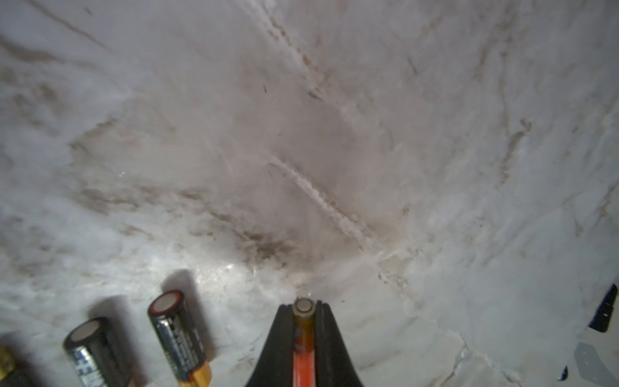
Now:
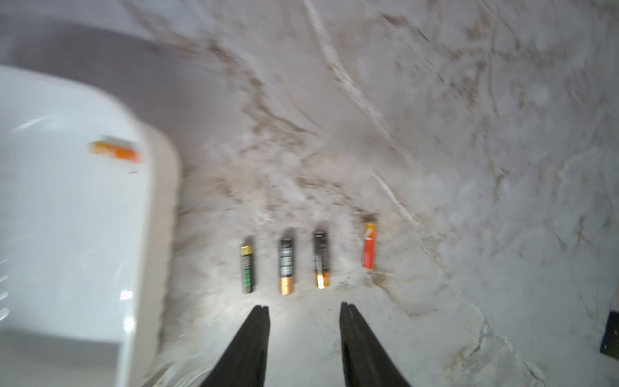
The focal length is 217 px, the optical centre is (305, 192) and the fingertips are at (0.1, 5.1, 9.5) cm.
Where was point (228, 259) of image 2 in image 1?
out of view
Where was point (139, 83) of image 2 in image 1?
out of view
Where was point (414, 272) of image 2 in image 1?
[366, 314]
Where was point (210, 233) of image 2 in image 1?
out of view
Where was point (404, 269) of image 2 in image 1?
[350, 313]
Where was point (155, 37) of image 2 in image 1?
out of view
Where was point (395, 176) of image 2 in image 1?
[323, 159]
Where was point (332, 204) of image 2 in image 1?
[190, 235]
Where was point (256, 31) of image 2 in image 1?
out of view
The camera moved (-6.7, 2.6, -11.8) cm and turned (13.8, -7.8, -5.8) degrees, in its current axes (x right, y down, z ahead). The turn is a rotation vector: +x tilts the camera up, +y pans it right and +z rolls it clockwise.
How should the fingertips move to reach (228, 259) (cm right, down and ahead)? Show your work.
In image 1: out of view, so can't triangulate
Estimated depth ~ 21.0 cm
Right of the camera ~ -7.4 cm
Down from the camera ~ 6.1 cm
From the fingertips = (right, down, depth) - fingertips = (-7.4, 6.1, 21.0) - (0.1, 5.1, 9.5) = (-7.5, 1.0, 11.5) cm
If I closed now, would that point be between the fingertips? no
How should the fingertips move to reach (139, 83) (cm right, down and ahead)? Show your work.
In image 1: out of view, so can't triangulate
Estimated depth ~ 19.2 cm
Right of the camera ~ -14.6 cm
Down from the camera ~ -9.0 cm
From the fingertips = (right, down, depth) - fingertips = (-14.6, -9.0, 19.2) - (0.1, 5.1, 9.5) = (-14.7, -14.1, 9.7) cm
If I closed now, would that point be between the fingertips? no
